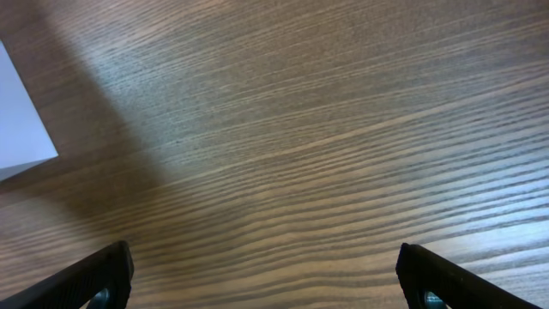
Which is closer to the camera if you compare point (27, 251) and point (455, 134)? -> point (455, 134)
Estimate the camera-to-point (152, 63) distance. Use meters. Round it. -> 0.23 m
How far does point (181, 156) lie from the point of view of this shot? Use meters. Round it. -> 0.24 m
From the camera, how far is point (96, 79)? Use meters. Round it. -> 0.24 m
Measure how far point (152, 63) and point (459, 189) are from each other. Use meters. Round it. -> 0.27 m
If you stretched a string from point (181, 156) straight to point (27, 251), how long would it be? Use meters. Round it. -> 0.21 m
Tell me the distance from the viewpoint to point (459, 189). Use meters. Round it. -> 0.21 m
